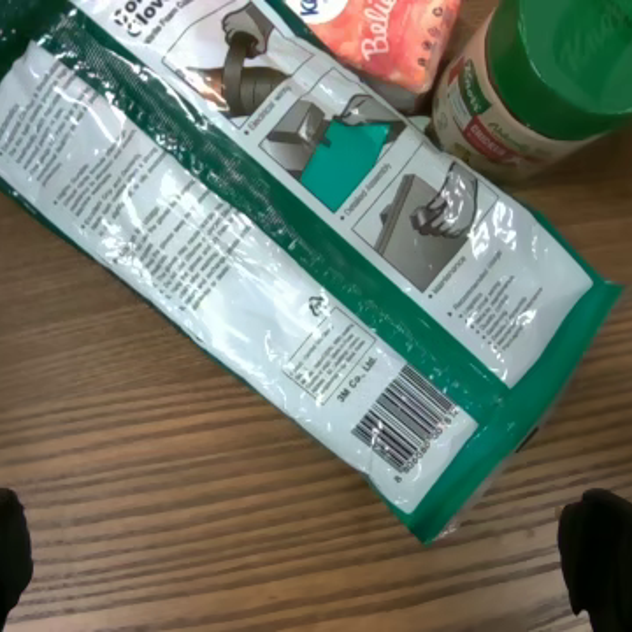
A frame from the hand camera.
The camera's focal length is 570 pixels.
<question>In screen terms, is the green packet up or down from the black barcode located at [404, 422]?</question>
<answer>up</answer>
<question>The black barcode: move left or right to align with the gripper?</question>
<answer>left</answer>
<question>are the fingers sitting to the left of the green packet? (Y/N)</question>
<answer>Y</answer>
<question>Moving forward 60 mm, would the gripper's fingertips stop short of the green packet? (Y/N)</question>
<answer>Y</answer>
